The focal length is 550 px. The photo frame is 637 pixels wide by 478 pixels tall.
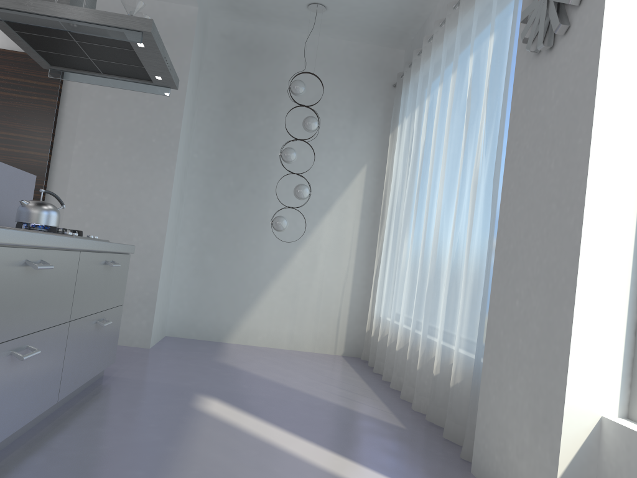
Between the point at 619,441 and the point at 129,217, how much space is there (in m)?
4.26

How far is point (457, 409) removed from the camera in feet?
10.5

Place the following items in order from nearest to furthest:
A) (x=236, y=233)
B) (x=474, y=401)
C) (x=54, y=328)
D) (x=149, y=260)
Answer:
1. (x=54, y=328)
2. (x=474, y=401)
3. (x=149, y=260)
4. (x=236, y=233)

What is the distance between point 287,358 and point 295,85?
267 cm

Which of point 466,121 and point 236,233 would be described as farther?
point 236,233

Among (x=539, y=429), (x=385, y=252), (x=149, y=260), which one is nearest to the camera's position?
(x=539, y=429)

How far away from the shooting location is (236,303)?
19.6 feet

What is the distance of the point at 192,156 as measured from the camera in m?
5.97

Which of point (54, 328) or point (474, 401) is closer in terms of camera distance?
point (54, 328)

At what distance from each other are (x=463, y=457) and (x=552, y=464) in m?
0.92

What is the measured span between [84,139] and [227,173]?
1.52 metres

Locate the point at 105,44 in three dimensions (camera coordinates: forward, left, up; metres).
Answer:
(3.20, 1.23, 1.13)

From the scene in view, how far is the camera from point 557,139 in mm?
2338

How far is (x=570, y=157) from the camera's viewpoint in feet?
7.26

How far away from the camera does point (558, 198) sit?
226 cm

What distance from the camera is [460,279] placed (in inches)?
138

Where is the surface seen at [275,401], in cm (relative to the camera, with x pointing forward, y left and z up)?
(368, 29, -108)

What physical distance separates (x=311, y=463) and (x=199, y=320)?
3559 millimetres

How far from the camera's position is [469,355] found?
3172 mm

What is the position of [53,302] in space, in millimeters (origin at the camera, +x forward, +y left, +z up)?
(2484, 1195, -287)

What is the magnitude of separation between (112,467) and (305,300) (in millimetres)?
3869

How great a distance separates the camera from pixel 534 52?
259 cm

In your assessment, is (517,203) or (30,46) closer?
(517,203)
